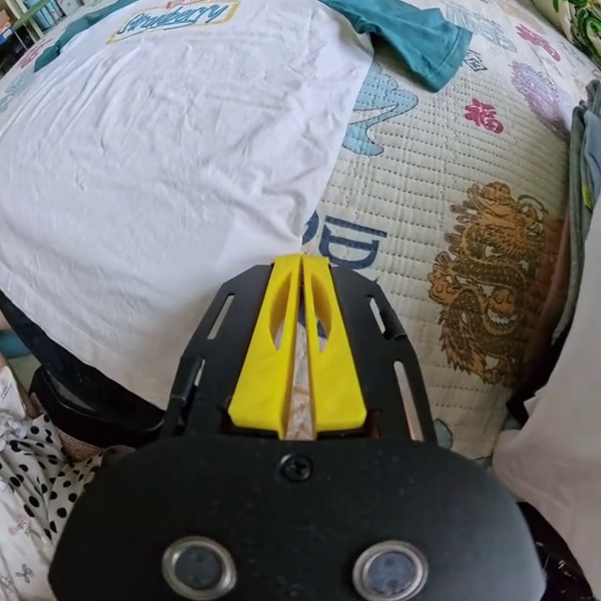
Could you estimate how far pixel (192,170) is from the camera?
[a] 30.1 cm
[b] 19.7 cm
[a] 30.1 cm
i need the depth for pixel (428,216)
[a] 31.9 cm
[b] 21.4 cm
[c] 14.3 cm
[a] 31.9 cm
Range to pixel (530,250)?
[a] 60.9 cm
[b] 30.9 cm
[b] 30.9 cm
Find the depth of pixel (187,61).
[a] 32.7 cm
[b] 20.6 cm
[a] 32.7 cm
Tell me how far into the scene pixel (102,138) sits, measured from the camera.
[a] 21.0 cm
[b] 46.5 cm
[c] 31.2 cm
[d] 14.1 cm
[c] 31.2 cm
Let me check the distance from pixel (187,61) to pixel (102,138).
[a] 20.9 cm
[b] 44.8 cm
[a] 20.9 cm
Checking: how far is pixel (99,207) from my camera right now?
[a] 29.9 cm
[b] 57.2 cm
[a] 29.9 cm
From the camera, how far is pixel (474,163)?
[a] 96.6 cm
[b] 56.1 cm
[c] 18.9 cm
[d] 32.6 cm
[d] 32.6 cm
